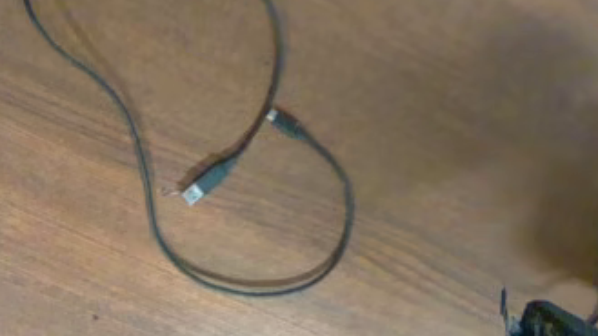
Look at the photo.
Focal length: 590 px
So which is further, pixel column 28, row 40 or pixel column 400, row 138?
Pixel column 400, row 138.

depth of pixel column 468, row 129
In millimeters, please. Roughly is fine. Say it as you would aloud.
Five hundred thirty-five millimetres.

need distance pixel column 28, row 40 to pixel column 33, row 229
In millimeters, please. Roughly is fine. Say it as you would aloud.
One hundred forty-one millimetres.

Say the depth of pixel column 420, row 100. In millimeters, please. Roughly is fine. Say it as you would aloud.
Five hundred twenty millimetres.

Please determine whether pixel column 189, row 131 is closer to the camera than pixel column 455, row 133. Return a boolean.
True

